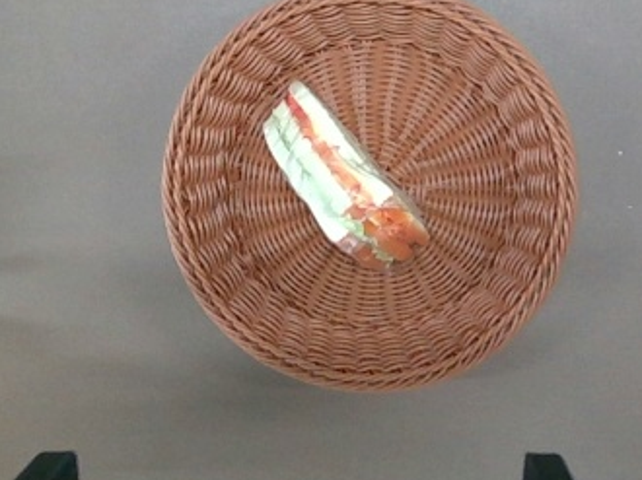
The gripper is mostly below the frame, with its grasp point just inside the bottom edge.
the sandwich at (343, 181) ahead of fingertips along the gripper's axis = 12.6 in
